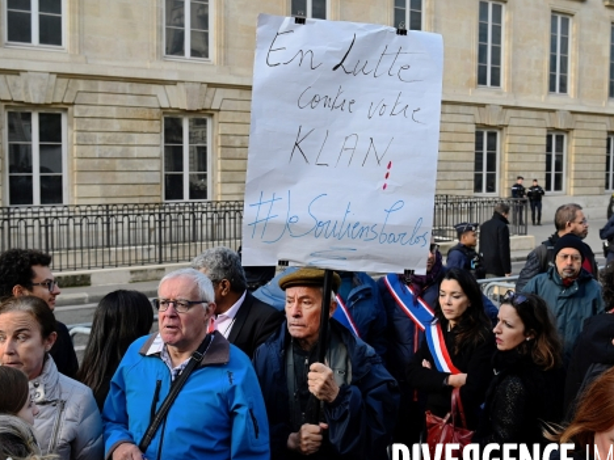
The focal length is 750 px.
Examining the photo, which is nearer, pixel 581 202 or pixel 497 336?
pixel 497 336

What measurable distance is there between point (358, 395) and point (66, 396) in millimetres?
1233

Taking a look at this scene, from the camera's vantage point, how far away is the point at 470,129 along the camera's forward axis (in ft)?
86.8

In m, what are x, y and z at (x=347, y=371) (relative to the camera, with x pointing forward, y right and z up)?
(3.29, 0.18, -0.62)

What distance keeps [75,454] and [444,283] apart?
2.28 metres

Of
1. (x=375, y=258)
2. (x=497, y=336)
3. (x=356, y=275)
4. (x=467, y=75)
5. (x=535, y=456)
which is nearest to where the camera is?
(x=535, y=456)

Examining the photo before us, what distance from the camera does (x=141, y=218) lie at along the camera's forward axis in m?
18.4

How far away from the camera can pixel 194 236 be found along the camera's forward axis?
17286 millimetres

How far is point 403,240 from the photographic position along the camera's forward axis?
3194 mm

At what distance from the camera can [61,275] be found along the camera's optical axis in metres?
14.8

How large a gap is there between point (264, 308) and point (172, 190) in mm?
16644

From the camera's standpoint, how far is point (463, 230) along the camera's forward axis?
8934 mm

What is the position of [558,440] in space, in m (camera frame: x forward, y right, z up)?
(2.43, 0.82, -0.69)

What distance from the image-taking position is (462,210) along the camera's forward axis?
21385mm

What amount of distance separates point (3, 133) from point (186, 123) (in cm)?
480

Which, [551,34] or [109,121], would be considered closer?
[109,121]

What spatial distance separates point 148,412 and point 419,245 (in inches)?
51.9

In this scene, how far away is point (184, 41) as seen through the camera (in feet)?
66.5

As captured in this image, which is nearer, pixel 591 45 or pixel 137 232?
pixel 137 232

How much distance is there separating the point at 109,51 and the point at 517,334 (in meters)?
17.0

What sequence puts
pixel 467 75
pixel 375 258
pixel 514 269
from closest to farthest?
1. pixel 375 258
2. pixel 514 269
3. pixel 467 75

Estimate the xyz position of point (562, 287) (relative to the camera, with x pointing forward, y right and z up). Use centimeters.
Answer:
(524, 180, -41)

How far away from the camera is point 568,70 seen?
2945 cm
